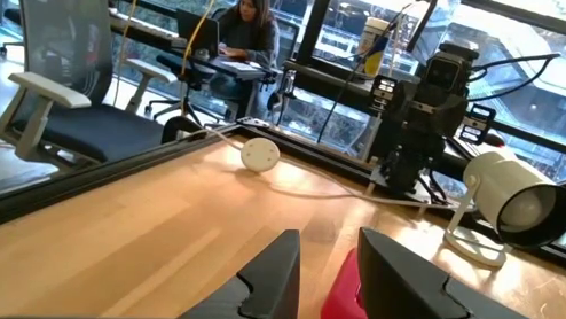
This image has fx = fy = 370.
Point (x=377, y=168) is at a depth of 80.6 cm.
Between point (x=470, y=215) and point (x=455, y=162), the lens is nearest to point (x=470, y=215).
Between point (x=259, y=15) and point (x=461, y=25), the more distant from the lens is point (x=461, y=25).
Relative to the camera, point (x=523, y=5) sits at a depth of 277.0 cm.
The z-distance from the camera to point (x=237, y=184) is 59.0 cm.
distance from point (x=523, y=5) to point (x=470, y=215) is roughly 279.0 cm
